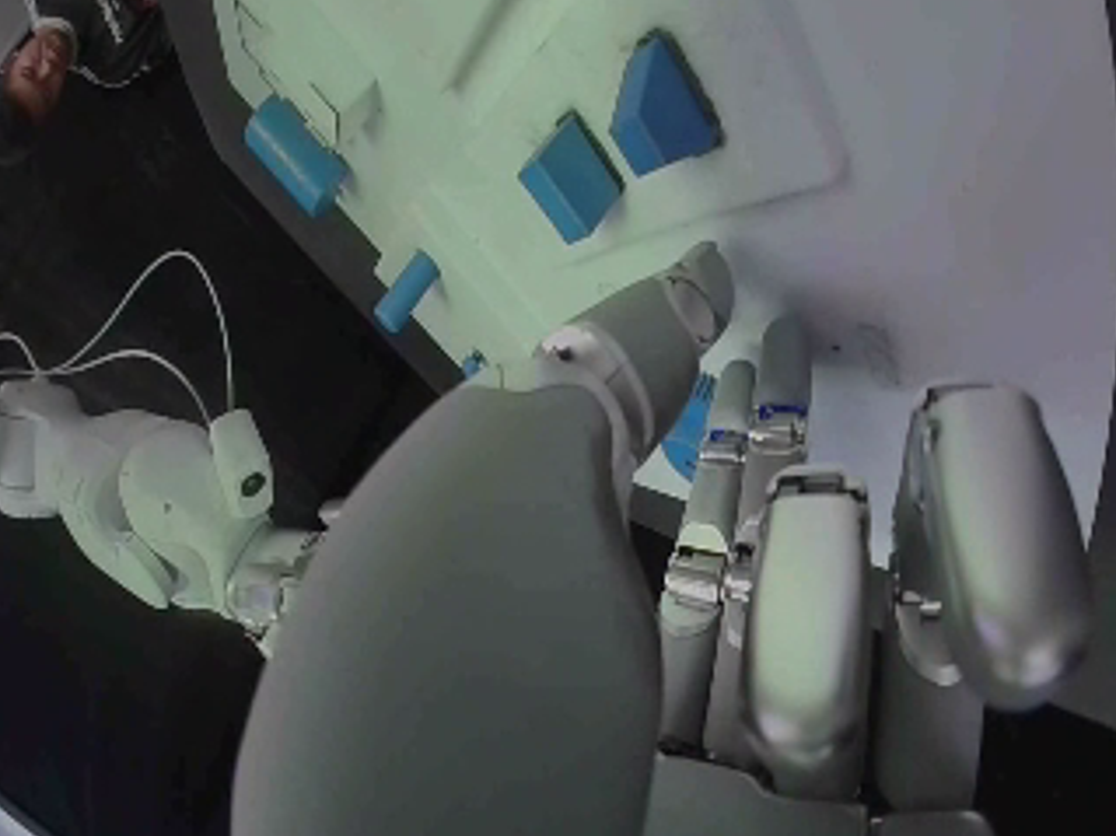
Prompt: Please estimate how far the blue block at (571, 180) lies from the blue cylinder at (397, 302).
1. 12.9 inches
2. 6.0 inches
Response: 2. 6.0 inches

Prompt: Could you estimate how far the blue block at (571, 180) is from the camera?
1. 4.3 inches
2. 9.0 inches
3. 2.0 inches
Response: 1. 4.3 inches

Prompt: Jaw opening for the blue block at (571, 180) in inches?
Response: 0.7 inches.

